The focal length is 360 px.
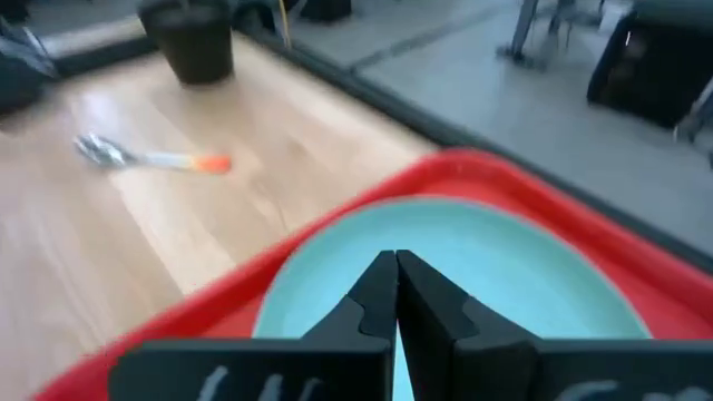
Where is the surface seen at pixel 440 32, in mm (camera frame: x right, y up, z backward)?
(599, 1234, -2622)

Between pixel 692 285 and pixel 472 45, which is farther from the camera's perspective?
pixel 472 45

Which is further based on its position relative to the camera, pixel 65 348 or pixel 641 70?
pixel 641 70

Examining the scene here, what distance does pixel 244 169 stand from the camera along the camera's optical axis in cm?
39.0

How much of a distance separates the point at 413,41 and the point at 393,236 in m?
2.53

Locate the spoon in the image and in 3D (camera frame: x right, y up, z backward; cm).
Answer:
(149, 159), at (-23.1, 4.7, -40.0)

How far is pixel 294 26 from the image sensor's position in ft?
8.77

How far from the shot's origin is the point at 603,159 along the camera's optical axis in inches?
66.05

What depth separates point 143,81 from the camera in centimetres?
52.0

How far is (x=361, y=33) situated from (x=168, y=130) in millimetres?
2443

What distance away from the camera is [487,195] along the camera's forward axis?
14.32 inches

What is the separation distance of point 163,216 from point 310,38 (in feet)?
8.11

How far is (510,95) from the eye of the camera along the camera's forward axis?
2037mm

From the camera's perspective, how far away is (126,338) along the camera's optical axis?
23.9 cm

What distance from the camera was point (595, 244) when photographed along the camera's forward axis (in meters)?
0.32

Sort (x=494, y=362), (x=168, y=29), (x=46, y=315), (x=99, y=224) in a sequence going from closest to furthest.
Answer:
(x=494, y=362) < (x=46, y=315) < (x=99, y=224) < (x=168, y=29)

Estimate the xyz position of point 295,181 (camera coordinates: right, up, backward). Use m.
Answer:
(-0.065, 0.022, -0.378)

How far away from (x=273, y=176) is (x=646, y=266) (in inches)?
13.64
